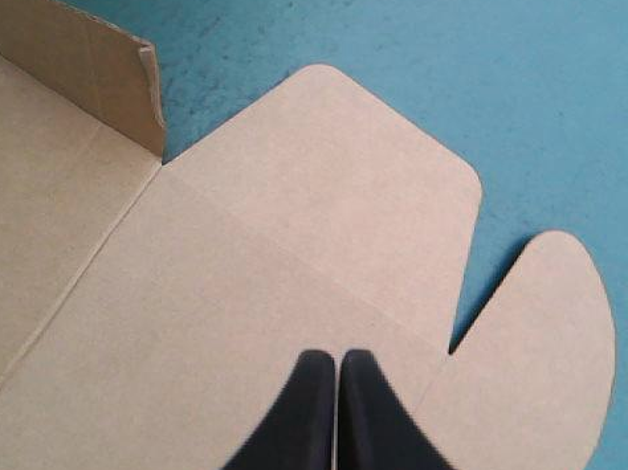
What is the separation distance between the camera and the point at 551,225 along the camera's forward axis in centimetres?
37.9

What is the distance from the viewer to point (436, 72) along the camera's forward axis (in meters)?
0.375

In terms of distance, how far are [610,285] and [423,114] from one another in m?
0.149

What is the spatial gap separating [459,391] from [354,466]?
0.940 ft

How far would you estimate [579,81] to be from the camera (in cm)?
39.1

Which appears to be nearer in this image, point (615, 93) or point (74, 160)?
point (74, 160)

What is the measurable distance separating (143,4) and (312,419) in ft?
1.003

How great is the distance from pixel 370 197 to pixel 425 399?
114mm

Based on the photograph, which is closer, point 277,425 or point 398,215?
point 277,425

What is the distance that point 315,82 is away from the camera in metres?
0.360

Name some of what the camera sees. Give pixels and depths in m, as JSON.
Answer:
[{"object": "notch", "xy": [469, 313], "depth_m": 0.365}]

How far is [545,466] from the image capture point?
0.364 meters

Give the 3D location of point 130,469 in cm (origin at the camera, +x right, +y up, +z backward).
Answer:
(-8.9, -11.4, -32.4)

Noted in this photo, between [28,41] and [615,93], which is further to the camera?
[615,93]

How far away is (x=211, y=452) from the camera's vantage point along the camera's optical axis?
1.091 feet

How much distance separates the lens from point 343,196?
35.8 centimetres

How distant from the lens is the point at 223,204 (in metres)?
0.345

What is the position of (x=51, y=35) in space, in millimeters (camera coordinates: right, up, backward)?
(-107, 82, -271)
